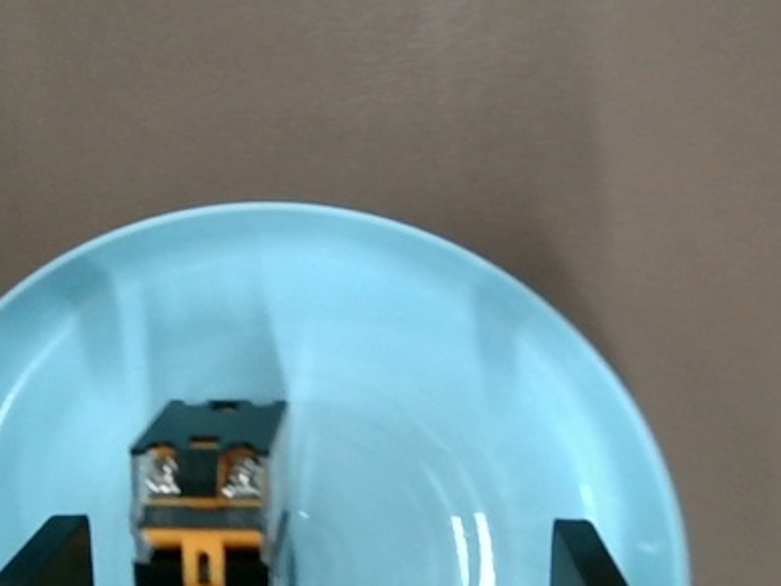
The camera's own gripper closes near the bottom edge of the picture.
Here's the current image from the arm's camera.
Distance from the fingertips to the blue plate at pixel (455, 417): 4.7 centimeters.
